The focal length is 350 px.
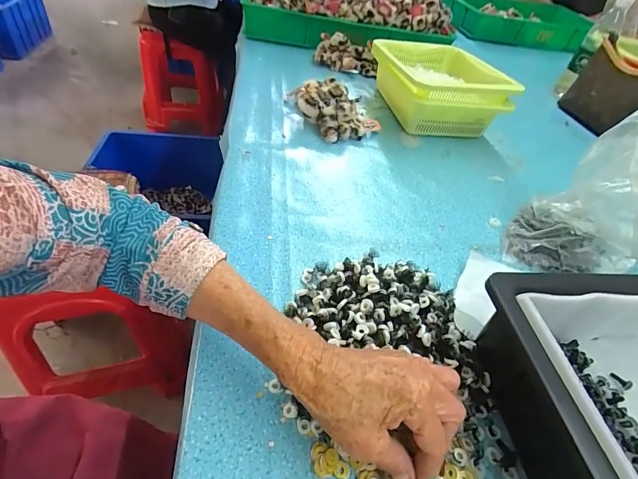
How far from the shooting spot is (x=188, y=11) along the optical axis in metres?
1.363

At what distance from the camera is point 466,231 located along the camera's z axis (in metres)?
0.482

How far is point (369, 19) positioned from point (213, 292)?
820 millimetres

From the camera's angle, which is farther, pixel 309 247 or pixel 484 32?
pixel 484 32

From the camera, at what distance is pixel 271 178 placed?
19.86 inches

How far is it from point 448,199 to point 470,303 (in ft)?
0.646

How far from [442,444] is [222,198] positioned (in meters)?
0.358

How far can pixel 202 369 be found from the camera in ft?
1.010

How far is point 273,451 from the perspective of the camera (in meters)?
0.271

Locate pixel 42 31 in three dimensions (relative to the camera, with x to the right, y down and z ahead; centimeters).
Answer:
(-153.2, -115.0, 195.7)

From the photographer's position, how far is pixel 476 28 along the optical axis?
1132 mm

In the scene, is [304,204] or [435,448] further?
[304,204]

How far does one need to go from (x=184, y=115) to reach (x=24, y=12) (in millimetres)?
1065

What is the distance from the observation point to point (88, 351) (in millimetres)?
1064

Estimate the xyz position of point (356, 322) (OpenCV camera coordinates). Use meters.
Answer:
(0.037, 0.081, 0.343)

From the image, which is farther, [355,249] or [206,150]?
[206,150]

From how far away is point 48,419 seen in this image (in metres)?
0.377

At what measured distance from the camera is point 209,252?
28.4 centimetres

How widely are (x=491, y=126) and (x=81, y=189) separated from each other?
716 mm

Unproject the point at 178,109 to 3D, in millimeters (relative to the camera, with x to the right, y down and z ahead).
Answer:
(-689, -638, 1737)

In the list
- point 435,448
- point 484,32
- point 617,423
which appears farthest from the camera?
point 484,32

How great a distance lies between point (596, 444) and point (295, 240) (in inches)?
12.82

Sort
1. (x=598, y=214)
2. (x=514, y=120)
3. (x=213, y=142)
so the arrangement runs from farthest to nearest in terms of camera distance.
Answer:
(x=213, y=142) > (x=514, y=120) > (x=598, y=214)
